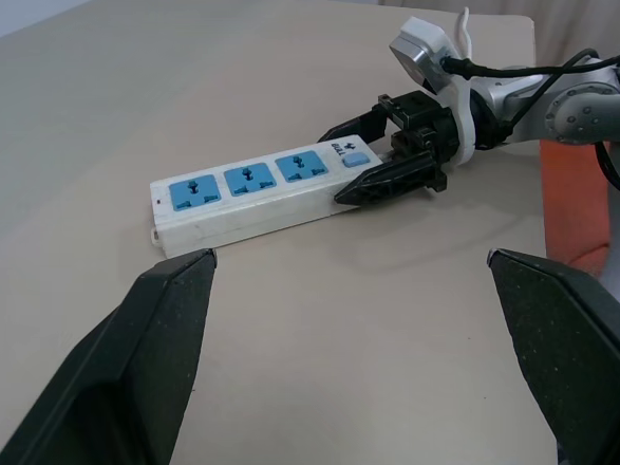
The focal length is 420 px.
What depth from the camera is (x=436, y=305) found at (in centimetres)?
26.2

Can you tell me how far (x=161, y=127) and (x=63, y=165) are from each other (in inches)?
3.78

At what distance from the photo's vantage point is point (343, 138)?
34.6 cm

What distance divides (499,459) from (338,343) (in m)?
0.097

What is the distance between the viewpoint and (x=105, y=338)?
6.4 centimetres

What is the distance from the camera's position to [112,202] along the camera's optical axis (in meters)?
0.337

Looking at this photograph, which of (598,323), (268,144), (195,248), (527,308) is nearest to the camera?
(598,323)

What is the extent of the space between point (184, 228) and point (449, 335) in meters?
0.183

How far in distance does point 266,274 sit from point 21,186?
0.243 meters

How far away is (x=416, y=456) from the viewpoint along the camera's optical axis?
19.9 cm

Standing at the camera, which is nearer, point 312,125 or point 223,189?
point 223,189

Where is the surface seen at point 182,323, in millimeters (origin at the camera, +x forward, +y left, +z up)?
(79, 24, -17)

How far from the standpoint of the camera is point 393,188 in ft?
1.012

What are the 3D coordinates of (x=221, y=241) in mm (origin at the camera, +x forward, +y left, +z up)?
(300, 63, -6)

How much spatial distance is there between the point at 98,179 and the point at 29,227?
0.223 ft

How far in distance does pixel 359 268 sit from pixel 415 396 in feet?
0.302

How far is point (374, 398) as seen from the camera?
21.9 centimetres

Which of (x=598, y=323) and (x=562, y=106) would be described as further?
(x=562, y=106)

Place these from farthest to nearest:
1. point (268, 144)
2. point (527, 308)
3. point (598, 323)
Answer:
1. point (268, 144)
2. point (527, 308)
3. point (598, 323)

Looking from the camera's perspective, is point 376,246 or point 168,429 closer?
point 168,429

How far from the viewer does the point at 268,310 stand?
261 millimetres

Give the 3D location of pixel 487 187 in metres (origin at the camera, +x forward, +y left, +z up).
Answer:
(0.344, -0.147, 0.037)

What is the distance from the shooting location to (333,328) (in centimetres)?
25.1
